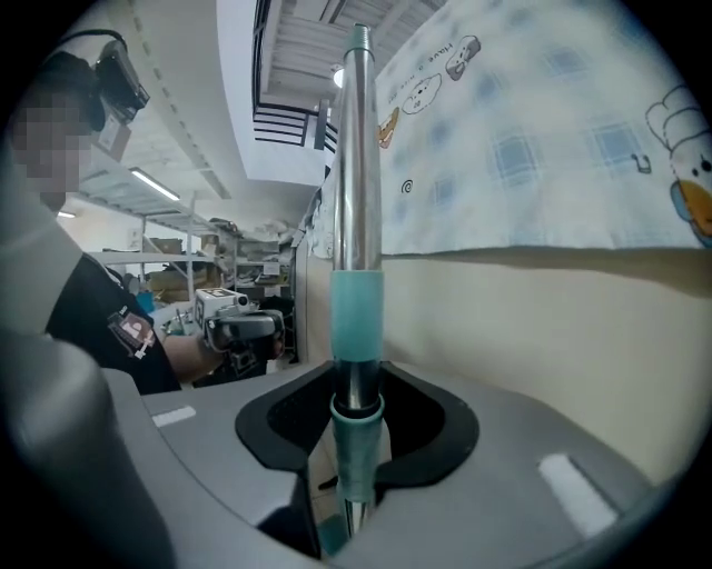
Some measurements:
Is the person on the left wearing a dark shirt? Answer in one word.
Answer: Yes
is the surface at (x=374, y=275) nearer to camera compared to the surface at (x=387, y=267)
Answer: Yes.
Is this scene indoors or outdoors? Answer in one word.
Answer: Indoors
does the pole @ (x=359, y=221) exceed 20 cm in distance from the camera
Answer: No.
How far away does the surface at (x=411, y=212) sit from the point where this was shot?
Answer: Approx. 19.5 cm.
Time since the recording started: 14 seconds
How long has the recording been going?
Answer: 14 seconds
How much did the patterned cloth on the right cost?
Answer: The photo doesn't show what the cloth cost, so I can't tell.
